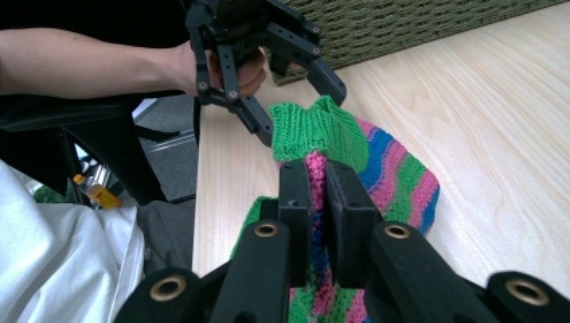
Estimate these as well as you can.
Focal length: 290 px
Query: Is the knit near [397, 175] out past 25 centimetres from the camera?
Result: No
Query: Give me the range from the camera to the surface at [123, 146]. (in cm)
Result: Approximately 48.8 centimetres
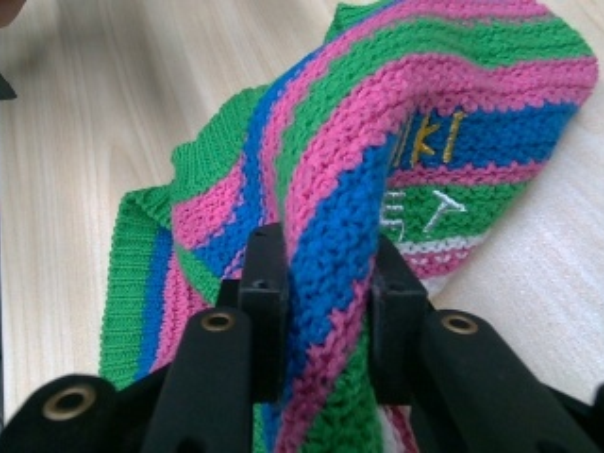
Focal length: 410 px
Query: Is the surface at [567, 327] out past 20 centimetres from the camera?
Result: No
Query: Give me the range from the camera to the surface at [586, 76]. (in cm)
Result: Approximately 11.5 centimetres
